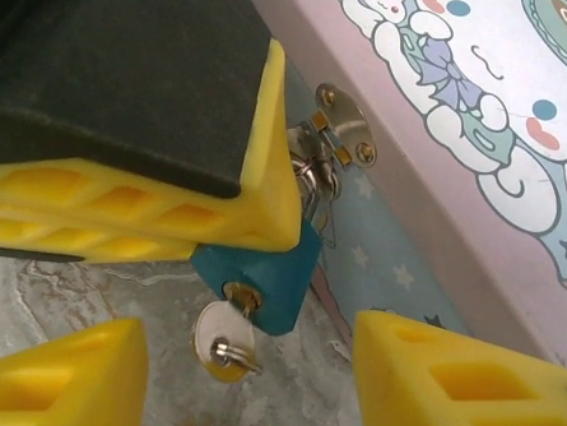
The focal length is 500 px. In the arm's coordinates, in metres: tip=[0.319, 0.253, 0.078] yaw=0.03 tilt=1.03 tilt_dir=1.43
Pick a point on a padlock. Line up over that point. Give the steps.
Padlock: pixel (261, 271)
Going straight down, the gripper lands at: (249, 338)
Offset right in the image: about 0.000 m
Offset up in the image: about 0.011 m
Image right, in the arm's axes = (cos(yaw), sin(yaw)) = (cos(0.03), sin(0.03)) = (1.000, 0.030)
Image up, in the arm's axes = (-sin(yaw), cos(yaw)) = (-0.030, 1.000)
Move = offset right * image right + offset up * image up = 0.000 * (1.000, 0.030) + 0.011 * (-0.030, 1.000) = (0.000, 0.011) m
Goal = tip + move = (0.319, 0.253) + (0.000, 0.011) = (0.319, 0.264) m
Length of the move = sqrt(0.000^2 + 0.011^2) = 0.011 m
Lined up already (within 0.02 m)? 0.011 < 0.02, so yes
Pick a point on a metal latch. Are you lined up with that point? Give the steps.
Metal latch: pixel (343, 130)
Going straight down, the gripper lands at: (249, 338)
Offset right in the image: about 0.022 m
Offset up in the image: about 0.047 m
Image right, in the arm's axes = (cos(yaw), sin(yaw)) = (cos(0.03), sin(0.03)) = (1.000, 0.030)
Image up, in the arm's axes = (-sin(yaw), cos(yaw)) = (-0.030, 1.000)
Move = offset right * image right + offset up * image up = 0.022 * (1.000, 0.030) + 0.047 * (-0.030, 1.000) = (0.021, 0.048) m
Goal = tip + move = (0.319, 0.253) + (0.021, 0.048) = (0.340, 0.301) m
Length of the move = sqrt(0.021^2 + 0.048^2) = 0.052 m
Lined up (within 0.02 m)? 0.052 >= 0.02, so no
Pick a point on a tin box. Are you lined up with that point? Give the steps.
Tin box: pixel (497, 98)
Going straight down, the gripper lands at: (249, 338)
Offset right in the image: about 0.058 m
Offset up in the image: about 0.054 m
Image right, in the arm's axes = (cos(yaw), sin(yaw)) = (cos(0.03), sin(0.03)) = (1.000, 0.030)
Image up, in the arm's axes = (-sin(yaw), cos(yaw)) = (-0.030, 1.000)
Move = offset right * image right + offset up * image up = 0.058 * (1.000, 0.030) + 0.054 * (-0.030, 1.000) = (0.056, 0.056) m
Goal = tip + move = (0.319, 0.253) + (0.056, 0.056) = (0.375, 0.309) m
Length of the move = sqrt(0.056^2 + 0.056^2) = 0.079 m
Lined up (within 0.02 m)? 0.079 >= 0.02, so no
